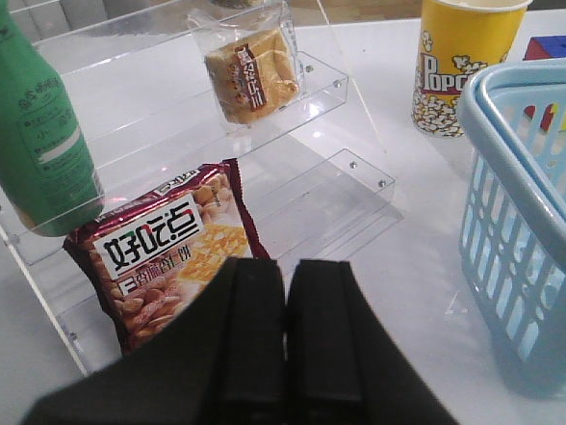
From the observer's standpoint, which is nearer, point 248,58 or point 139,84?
point 248,58

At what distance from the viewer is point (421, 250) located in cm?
48.6

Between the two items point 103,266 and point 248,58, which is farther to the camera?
point 248,58

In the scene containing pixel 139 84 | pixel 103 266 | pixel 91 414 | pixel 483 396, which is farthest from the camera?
pixel 139 84

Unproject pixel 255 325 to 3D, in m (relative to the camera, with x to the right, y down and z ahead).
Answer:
(-0.005, 0.021, 0.090)

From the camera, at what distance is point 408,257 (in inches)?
18.90

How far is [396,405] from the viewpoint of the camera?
0.07 m

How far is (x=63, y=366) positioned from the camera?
412 millimetres

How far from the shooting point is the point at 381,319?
433mm

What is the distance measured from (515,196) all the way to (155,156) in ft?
1.45

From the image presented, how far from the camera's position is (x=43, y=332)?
1.429 ft

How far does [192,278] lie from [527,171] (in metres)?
0.26

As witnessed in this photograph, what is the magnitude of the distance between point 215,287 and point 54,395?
3.9cm

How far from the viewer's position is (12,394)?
0.40 metres

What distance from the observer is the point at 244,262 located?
0.365 ft

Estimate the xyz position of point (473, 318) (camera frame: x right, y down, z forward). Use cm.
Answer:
(17.0, 9.4, 43.0)

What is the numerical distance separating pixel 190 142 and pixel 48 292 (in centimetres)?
25.4

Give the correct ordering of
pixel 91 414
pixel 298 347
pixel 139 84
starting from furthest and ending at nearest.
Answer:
pixel 139 84 > pixel 298 347 > pixel 91 414

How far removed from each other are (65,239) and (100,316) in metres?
0.12

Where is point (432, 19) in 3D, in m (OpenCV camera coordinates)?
(0.167, -0.215, 0.517)

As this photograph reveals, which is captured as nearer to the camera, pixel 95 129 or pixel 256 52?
pixel 256 52

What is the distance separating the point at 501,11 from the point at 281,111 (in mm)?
249

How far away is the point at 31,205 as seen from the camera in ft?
1.14
